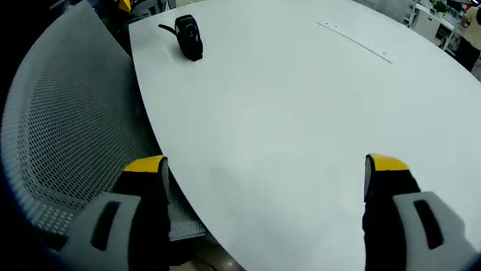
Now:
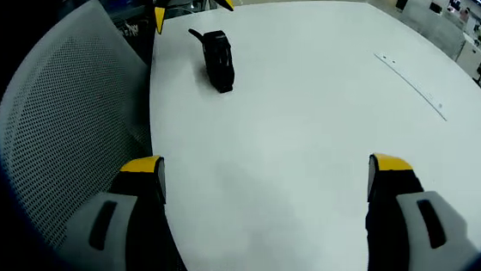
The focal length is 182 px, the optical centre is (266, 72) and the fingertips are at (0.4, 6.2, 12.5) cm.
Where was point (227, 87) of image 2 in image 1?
[198, 55]
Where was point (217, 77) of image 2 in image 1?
[189, 49]
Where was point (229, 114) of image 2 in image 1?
[204, 84]
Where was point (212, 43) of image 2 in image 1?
[183, 23]
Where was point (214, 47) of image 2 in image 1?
[184, 26]
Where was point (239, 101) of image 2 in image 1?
[211, 75]
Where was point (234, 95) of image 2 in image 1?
[206, 68]
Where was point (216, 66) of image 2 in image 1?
[187, 40]
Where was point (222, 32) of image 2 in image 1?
[189, 15]
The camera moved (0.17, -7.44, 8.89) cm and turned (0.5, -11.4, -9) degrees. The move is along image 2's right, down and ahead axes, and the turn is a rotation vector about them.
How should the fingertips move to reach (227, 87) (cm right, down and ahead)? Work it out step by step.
Match in image 1: (198, 55)
Lens distortion: small
With the camera's turn undone = (198, 55) rotated by (-0.5, 11.4, 9) degrees = (240, 50)
Disparity in y = 50 − 87 = -37 px
Pixels from centre = 50 − 72 = -22 px
Depth = (focal length × move down − pixels from centre × move ahead) / disparity = (182 × (-7.44) − (-22) × 8.89) / (-37) = (-1354.08 − (-195.58)) / (-37) = -1158.5 / (-37) = 31.3 cm
Right of the camera ≈ -6.9 cm
Down from the camera ≈ 2.6 cm
Offset = (right, down, depth) − fingertips = (-6.9, 2.6, 31.3) − (0.4, 6.2, 12.5) = (-7.3, -3.6, 18.8) cm
Between the fingers? no
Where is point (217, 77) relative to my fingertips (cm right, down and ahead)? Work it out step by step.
Match in image 1: (189, 49)
Lens distortion: too large to triangulate
Depth ≈ 29.5 cm
Right of the camera ≈ -8.2 cm
Down from the camera ≈ 0.9 cm
Offset = (right, down, depth) − fingertips = (-8.2, 0.9, 29.5) − (0.4, 6.2, 12.5) = (-8.6, -5.3, 17.0) cm
Between the fingers? no
